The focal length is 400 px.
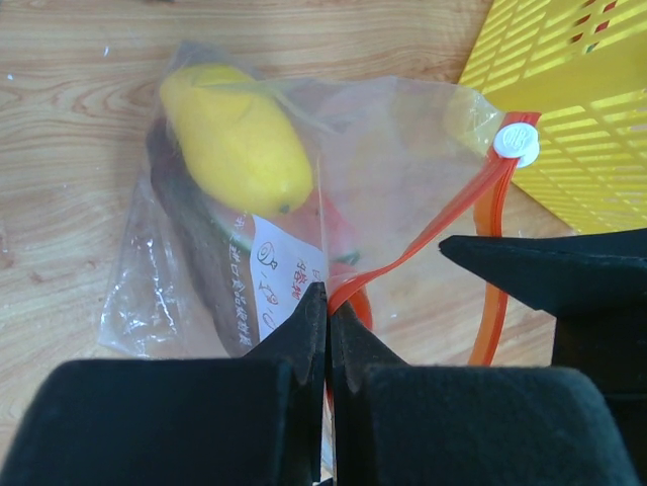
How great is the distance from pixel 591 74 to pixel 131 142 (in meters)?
0.316

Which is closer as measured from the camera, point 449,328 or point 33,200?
point 33,200

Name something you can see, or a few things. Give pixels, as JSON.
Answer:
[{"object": "orange-red zipper", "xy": [438, 223]}]

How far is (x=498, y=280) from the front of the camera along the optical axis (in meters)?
0.188

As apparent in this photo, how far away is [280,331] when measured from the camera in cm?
9.8

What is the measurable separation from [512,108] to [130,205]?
305mm

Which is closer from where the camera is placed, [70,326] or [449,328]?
[70,326]

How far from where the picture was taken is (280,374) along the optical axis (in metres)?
0.038

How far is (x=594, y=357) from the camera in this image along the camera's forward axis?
0.568ft

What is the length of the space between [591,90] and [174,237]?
0.999ft

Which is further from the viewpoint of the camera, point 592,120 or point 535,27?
point 535,27

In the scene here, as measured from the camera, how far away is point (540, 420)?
0.104 feet

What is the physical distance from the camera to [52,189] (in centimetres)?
28.0

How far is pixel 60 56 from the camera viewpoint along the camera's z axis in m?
0.276

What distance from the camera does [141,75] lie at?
0.974ft

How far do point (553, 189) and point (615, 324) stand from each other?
27.0 centimetres

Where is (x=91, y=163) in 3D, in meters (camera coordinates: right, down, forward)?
(-0.176, -0.061, 0.288)

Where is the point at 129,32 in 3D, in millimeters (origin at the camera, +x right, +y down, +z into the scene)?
(-150, -160, 292)
